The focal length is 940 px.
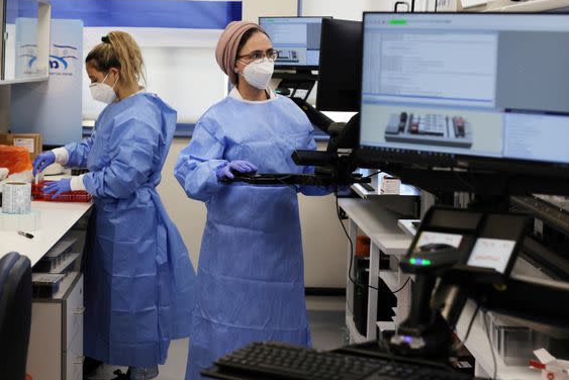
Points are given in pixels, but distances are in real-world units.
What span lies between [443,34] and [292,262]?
1.34m

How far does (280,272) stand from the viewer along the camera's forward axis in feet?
9.88

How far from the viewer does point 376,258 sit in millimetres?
3742

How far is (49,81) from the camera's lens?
15.9 feet

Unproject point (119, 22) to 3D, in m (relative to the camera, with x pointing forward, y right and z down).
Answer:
(5.40, -0.96, -0.97)

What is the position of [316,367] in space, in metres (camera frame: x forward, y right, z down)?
(1.27, 0.04, 0.24)

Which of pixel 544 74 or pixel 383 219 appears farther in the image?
pixel 383 219

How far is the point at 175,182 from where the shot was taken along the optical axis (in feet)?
17.8

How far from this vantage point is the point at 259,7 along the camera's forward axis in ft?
17.5

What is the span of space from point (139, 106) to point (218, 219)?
0.79 m

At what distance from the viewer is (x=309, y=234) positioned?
5478 millimetres

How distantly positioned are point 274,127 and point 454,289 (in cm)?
181

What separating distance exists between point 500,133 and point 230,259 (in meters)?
1.41

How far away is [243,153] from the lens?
2989 millimetres

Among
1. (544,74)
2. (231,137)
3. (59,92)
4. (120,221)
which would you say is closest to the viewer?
(544,74)

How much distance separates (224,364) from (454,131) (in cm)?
76

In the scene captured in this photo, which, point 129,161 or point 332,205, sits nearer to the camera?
point 129,161

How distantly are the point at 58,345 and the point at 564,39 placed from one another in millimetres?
1860

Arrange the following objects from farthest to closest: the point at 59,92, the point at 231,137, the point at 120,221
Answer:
the point at 59,92 > the point at 120,221 > the point at 231,137

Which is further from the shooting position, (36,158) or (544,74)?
(36,158)

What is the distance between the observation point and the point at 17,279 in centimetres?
180

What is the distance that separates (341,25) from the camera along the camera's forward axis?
2431 mm

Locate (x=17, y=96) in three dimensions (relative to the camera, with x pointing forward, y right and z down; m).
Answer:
(4.84, -1.40, -0.49)
